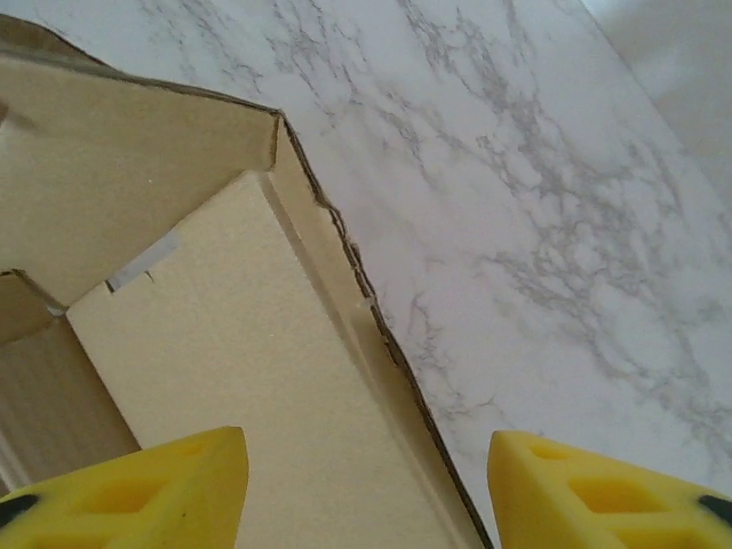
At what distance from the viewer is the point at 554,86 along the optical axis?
1.250 feet

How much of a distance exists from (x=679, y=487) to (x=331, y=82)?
28.0cm

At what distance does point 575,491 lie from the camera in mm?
69

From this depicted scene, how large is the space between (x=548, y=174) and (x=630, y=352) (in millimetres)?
171

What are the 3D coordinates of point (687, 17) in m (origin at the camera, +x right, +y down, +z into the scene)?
(0.271, -0.219, 0.375)

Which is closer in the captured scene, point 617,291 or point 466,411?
point 466,411

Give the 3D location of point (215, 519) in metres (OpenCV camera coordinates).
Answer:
(-0.026, 0.042, 0.077)

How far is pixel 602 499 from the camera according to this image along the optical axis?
0.07 meters

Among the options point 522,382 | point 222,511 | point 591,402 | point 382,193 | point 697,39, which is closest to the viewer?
point 222,511

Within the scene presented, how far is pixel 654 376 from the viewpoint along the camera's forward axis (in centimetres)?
39.8

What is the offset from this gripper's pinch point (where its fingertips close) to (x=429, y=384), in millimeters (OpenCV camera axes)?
(41, 34, 202)

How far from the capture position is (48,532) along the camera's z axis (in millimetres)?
58

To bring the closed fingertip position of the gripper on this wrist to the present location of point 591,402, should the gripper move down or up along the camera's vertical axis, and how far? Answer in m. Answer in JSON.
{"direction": "down", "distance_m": 0.064}

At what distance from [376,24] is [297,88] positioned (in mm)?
82

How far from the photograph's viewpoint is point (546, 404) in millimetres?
338

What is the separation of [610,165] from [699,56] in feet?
0.39

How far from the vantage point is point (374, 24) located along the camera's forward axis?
1.009ft

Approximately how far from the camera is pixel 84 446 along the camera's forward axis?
0.20 metres

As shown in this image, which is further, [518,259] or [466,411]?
[518,259]

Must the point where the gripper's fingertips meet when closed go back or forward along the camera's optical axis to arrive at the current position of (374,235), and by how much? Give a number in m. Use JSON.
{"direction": "forward", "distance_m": 0.196}

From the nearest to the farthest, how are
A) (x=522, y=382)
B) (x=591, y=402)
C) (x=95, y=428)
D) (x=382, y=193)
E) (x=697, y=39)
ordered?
(x=95, y=428) < (x=382, y=193) < (x=522, y=382) < (x=591, y=402) < (x=697, y=39)

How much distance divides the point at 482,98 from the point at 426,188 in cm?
9.5

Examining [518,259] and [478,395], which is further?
[518,259]

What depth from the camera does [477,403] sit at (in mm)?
310

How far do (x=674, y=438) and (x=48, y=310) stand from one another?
483 mm

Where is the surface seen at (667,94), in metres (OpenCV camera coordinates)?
(0.291, -0.177, 0.430)

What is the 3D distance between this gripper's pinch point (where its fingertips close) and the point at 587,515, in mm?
44
